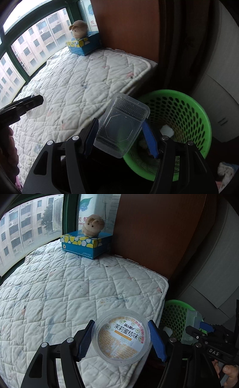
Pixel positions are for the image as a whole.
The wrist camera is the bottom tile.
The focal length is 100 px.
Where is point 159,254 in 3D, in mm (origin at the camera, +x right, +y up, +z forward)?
(155, 144, 329)

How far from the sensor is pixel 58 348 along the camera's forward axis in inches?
2.42

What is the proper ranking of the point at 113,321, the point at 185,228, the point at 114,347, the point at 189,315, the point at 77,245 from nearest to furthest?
1. the point at 114,347
2. the point at 113,321
3. the point at 189,315
4. the point at 185,228
5. the point at 77,245

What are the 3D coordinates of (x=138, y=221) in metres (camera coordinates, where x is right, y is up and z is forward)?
(0.070, 0.261, 0.283)

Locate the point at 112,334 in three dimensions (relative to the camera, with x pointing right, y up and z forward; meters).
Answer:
(-0.008, -0.050, 0.104)

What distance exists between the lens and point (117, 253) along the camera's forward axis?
1.373 feet

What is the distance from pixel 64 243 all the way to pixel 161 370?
2.657 feet

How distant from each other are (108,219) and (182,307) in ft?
3.392

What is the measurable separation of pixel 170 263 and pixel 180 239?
107 mm

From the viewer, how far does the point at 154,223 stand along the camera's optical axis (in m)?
0.263

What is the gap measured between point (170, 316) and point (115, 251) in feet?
1.359

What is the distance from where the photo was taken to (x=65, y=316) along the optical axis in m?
0.201

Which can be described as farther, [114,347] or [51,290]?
[51,290]

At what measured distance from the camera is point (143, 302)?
261mm

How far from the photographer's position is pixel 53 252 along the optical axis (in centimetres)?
40.0

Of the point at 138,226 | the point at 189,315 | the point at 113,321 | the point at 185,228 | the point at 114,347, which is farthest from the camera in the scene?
the point at 138,226

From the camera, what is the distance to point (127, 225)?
1.026 ft

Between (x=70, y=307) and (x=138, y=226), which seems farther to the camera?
(x=138, y=226)

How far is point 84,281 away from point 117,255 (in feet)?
0.719

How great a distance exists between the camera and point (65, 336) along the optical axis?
6.65 inches

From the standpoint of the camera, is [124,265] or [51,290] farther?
[124,265]

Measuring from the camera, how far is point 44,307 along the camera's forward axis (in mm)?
202

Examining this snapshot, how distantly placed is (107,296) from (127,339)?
0.173 meters
